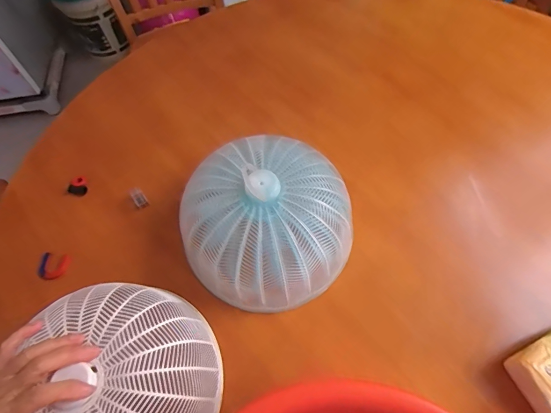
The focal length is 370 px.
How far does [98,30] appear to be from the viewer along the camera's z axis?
168.0 centimetres

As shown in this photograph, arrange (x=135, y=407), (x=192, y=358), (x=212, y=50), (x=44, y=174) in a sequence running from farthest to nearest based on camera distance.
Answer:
(x=212, y=50)
(x=44, y=174)
(x=192, y=358)
(x=135, y=407)

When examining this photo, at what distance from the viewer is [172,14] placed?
51.38 inches

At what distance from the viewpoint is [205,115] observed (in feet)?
2.251

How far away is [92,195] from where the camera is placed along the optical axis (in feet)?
1.938

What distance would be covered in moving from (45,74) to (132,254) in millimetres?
1690

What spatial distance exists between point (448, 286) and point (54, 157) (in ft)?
2.161

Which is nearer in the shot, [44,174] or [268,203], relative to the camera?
[268,203]

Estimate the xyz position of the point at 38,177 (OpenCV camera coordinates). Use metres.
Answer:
(-0.390, -0.048, 0.601)

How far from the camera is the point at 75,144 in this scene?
24.86 inches

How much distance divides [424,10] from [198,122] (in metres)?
0.518

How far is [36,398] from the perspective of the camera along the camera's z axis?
0.322 m

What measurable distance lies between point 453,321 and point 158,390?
0.369 metres

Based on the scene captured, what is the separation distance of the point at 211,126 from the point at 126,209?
22.2 centimetres

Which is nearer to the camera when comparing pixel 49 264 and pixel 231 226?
pixel 231 226

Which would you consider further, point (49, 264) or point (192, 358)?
point (49, 264)

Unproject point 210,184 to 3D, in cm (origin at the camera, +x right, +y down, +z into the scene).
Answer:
(-8.3, -2.8, 46.4)

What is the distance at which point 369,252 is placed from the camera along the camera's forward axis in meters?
0.538

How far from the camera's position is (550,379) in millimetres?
394

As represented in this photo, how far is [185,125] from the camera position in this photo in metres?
0.673

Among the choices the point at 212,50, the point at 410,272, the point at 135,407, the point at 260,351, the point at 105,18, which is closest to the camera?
the point at 135,407

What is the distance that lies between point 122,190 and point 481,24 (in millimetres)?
736

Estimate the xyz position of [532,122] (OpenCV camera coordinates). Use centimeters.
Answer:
(44.9, -14.8, 63.9)
